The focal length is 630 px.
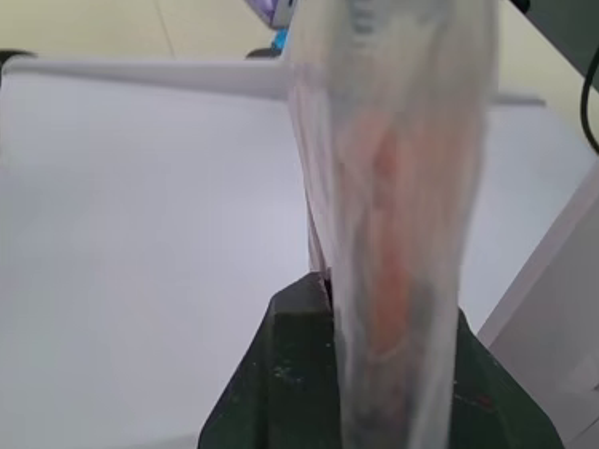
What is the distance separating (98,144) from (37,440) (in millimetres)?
108

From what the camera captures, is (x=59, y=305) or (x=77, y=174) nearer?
(x=59, y=305)

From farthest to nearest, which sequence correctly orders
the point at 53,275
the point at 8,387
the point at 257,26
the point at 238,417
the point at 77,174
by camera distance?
the point at 257,26, the point at 77,174, the point at 53,275, the point at 8,387, the point at 238,417

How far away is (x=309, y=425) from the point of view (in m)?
0.06

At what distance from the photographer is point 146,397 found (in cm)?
14.9

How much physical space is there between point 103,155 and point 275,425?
168mm

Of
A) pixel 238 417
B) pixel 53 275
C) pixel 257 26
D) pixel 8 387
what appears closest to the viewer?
pixel 238 417

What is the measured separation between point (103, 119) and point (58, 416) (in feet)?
0.39

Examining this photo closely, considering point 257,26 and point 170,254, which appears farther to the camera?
point 257,26

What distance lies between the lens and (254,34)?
0.57m

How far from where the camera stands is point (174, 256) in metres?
0.19

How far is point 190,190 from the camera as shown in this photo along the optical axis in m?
0.21

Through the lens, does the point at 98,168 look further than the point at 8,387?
Yes

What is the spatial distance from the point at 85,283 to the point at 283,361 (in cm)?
11.7

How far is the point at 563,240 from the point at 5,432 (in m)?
0.12

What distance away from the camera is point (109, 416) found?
0.14 m

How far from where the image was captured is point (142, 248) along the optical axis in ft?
0.61

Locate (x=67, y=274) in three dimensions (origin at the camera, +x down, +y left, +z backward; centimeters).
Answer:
(1.4, 6.3, -17.1)

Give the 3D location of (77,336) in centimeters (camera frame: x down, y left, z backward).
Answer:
(2.8, 5.6, -15.7)

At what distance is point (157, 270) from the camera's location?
180 mm

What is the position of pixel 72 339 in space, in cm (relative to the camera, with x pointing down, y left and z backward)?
(2.9, 5.7, -15.6)

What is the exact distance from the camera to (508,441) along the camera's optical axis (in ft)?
0.20

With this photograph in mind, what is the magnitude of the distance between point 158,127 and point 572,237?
15.7 centimetres
